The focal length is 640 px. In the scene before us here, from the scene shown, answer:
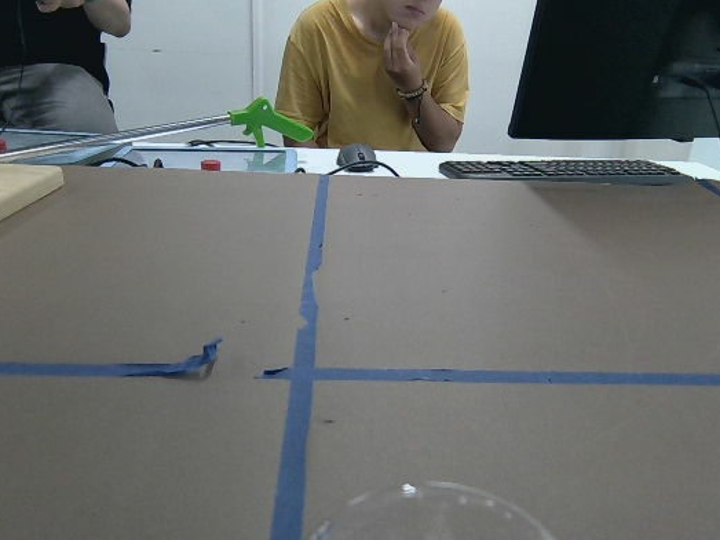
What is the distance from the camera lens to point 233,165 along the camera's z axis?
1013 mm

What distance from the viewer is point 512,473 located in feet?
0.765

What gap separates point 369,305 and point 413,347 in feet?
0.177

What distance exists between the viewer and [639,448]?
25.1 cm

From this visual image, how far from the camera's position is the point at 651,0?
0.694 metres

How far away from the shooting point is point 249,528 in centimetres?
20.2

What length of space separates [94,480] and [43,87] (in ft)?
4.815

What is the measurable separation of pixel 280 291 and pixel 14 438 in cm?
17.0

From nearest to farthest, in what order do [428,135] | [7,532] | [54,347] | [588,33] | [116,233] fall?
[7,532], [54,347], [116,233], [588,33], [428,135]

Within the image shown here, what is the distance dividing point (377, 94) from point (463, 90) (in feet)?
0.765

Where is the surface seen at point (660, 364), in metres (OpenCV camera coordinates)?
(0.150, 0.047, 0.316)

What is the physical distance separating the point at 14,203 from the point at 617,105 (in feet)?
2.078

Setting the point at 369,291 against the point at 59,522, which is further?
the point at 369,291

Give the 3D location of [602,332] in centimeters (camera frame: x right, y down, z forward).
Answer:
(13.3, 3.4, 34.7)

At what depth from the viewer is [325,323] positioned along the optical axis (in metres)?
0.343

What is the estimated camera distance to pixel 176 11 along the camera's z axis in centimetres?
236.4

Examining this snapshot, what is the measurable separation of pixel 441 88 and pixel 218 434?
61.08 inches

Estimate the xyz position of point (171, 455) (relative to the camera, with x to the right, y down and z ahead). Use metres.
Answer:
(-0.070, 0.068, 0.234)

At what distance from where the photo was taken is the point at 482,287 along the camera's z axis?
1.314ft

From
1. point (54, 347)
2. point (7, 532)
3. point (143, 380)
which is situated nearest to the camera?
point (7, 532)

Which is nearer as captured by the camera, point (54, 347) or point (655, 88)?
point (54, 347)

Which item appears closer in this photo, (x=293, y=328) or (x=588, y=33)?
(x=293, y=328)

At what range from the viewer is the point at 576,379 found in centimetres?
29.8
